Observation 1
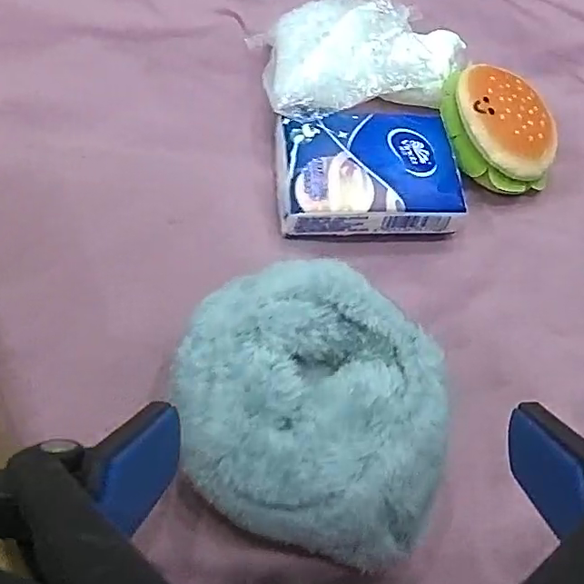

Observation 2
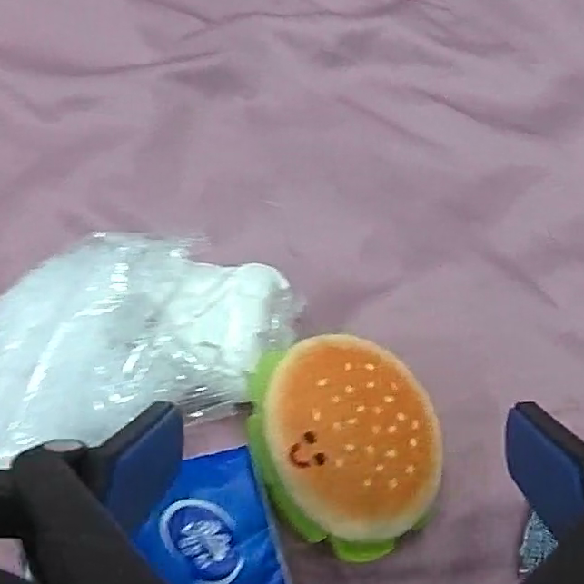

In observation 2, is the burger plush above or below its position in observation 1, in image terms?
below
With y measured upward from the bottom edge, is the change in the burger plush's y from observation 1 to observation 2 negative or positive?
negative
